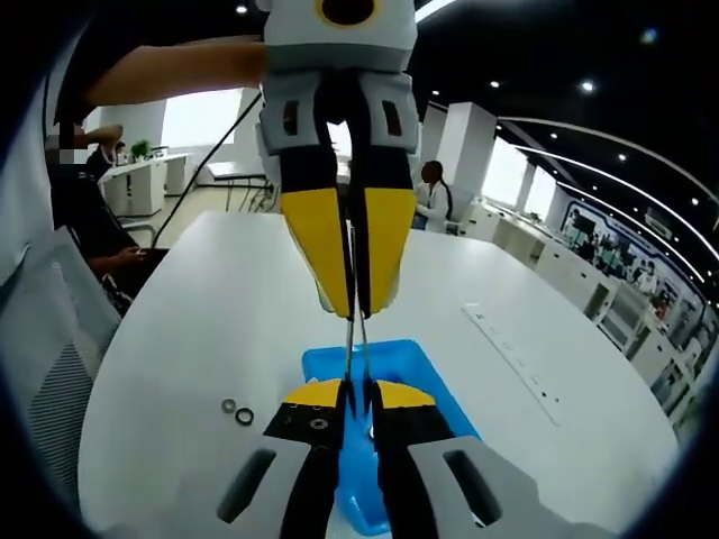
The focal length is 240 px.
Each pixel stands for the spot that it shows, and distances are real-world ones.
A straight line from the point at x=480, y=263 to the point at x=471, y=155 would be 387 centimeters long.
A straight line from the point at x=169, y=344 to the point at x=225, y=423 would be 13 centimeters long.
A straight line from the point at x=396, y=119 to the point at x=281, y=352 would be 26 centimeters long.
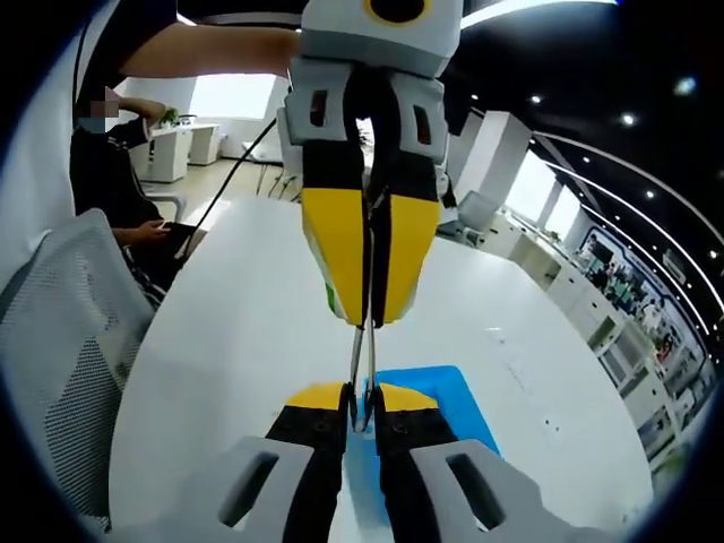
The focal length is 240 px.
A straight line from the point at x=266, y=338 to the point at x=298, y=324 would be 5 centimeters long.
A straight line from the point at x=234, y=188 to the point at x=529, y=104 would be 456 centimeters long.
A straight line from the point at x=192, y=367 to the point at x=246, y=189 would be 301 centimeters long.
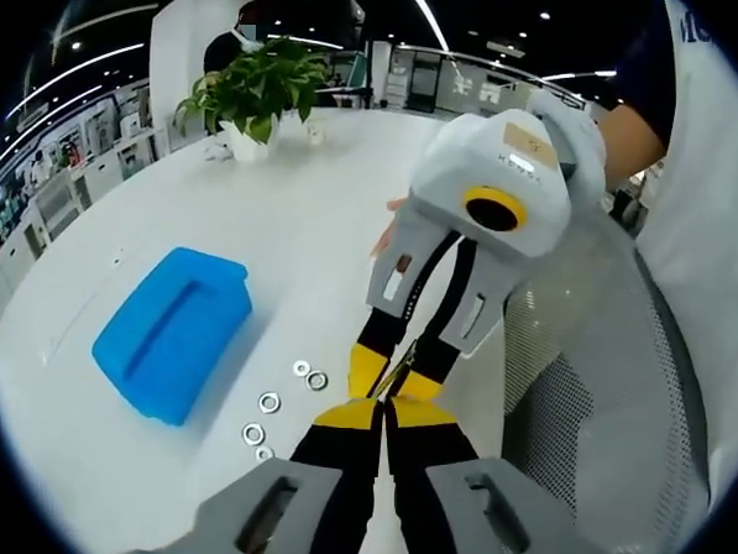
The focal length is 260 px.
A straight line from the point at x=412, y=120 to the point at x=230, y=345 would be 149 centimeters long.
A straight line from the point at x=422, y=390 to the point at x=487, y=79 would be 686 centimeters long.
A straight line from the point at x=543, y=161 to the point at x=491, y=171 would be 2 centimeters long.
